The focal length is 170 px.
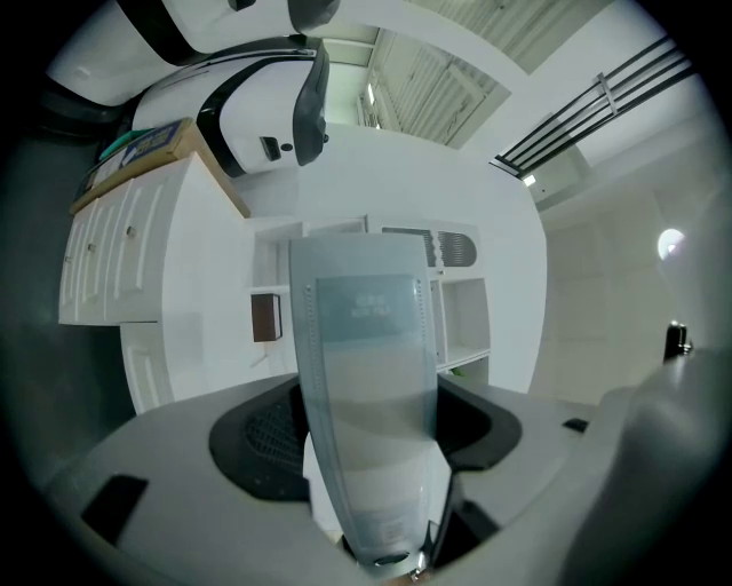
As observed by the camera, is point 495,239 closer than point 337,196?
No

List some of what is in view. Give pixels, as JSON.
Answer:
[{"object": "drawer fronts", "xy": [109, 269]}]

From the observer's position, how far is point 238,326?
521mm

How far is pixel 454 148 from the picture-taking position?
50.91 inches

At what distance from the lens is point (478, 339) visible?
86.1 centimetres

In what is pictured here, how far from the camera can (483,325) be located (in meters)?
0.838

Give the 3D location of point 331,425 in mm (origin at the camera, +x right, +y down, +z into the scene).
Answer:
(-20, 72, 79)

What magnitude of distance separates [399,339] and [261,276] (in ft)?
2.664

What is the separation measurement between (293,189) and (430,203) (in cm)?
89.2

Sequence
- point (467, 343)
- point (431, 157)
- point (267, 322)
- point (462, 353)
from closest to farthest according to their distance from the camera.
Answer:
point (267, 322) → point (462, 353) → point (467, 343) → point (431, 157)

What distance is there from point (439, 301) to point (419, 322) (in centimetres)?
73.2

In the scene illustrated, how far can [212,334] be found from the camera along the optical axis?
14.35 inches

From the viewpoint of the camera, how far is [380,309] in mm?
86

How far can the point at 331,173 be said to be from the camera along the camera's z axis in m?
0.936

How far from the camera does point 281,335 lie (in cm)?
77.5

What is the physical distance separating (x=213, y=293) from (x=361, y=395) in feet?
1.740

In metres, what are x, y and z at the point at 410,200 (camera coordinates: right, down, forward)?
(0.278, -0.600, 1.041)

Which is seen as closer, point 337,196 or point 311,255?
point 311,255
